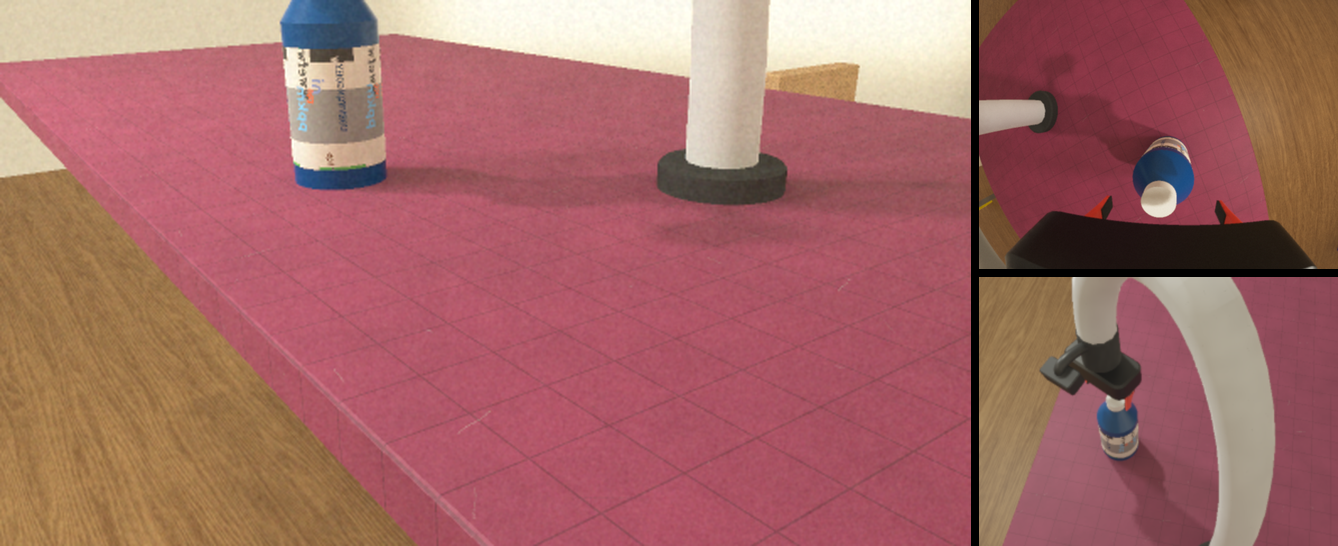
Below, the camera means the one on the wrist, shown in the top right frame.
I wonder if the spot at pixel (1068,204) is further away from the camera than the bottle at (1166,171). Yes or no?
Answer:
Yes
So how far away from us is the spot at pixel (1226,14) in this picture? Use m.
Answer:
1.092 m
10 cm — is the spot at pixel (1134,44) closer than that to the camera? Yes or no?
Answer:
No
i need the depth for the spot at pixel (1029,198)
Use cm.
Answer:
35.6 cm
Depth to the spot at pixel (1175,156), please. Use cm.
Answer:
17.8 cm
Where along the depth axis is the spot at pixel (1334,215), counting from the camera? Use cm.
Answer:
114.9 cm
